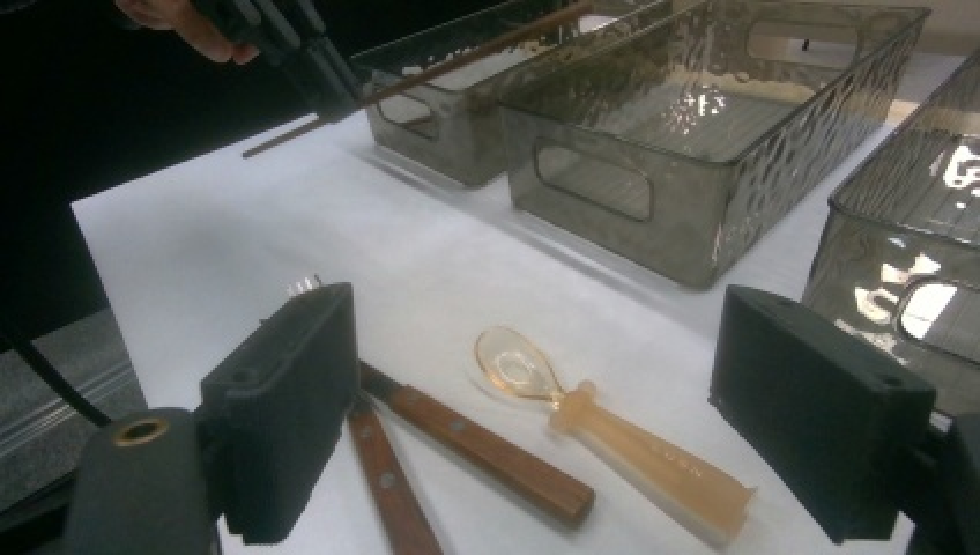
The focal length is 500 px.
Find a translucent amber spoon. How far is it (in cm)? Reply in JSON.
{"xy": [685, 484], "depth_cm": 18.0}
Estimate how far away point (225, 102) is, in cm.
108.7
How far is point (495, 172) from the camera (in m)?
0.385
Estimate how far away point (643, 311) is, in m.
0.263
